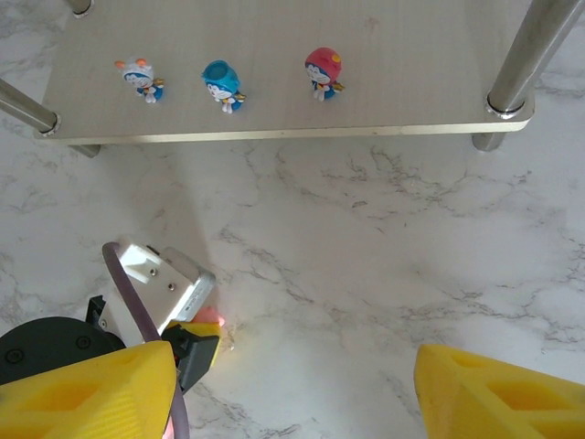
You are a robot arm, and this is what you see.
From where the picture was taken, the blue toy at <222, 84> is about twelve inches away.
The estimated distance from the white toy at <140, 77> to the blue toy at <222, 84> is four inches.
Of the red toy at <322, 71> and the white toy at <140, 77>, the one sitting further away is the white toy.
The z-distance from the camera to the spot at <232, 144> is sixteen inches.
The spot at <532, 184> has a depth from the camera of thirteen inches.
